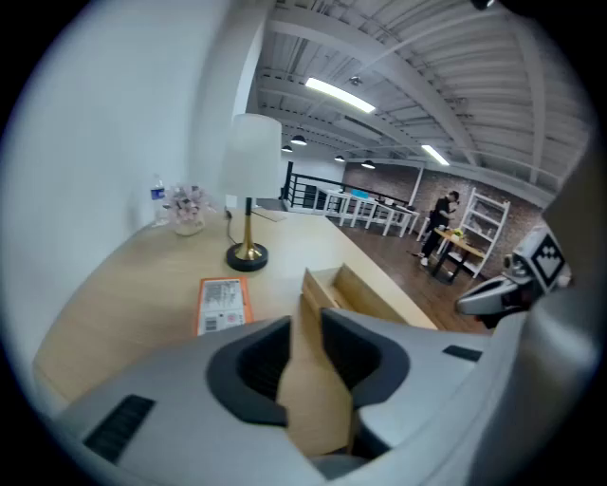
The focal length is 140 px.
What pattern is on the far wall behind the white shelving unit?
The far wall has a brick pattern.
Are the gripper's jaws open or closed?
The gripper's jaws are open, with a gap between them.
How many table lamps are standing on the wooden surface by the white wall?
There is one table lamp.
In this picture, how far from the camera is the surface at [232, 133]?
Approx. 23.1cm.
